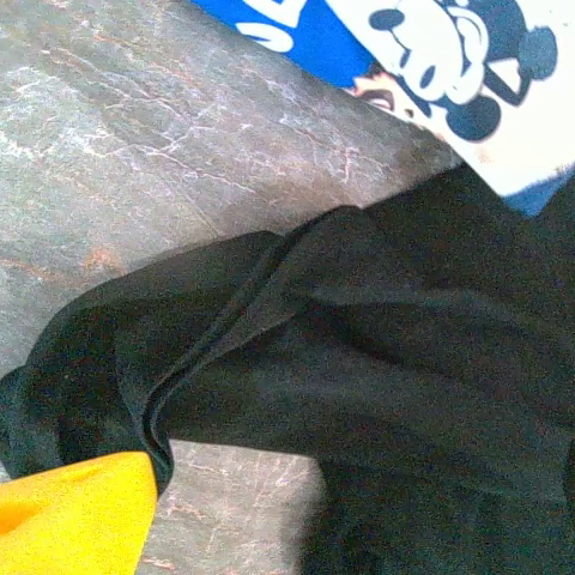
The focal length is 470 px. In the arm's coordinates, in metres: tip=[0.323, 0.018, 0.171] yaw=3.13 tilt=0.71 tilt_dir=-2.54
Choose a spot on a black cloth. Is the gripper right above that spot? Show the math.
Black cloth: pixel (409, 342)
Spot straight below the gripper: (180, 354)
Error right in the picture ≈ 0.139 m
Error up in the picture ≈ -0.011 m, after correcting for the viewing angle (in raw pixels, the point is above the landing spot)
Picture right, in the arm's axes = (cos(yaw), sin(yaw)) = (cos(3.13), sin(3.13)) = (-1.000, 0.012)
Picture up, in the arm's axes = (-sin(yaw), cos(yaw)) = (-0.012, -1.000)
Move = error right × picture right + error up × picture up = 0.139 × (-1.000, 0.012) + (-0.011) × (-0.012, -1.000) = (-0.139, 0.013) m
New position = tip + move = (0.323, 0.018) + (-0.139, 0.013) = (0.184, 0.031) m
Distance to move = √((-0.139)² + 0.013²) = 0.140 m
Lined up (within 0.02 m)? 0.140 ≥ 0.02, so no
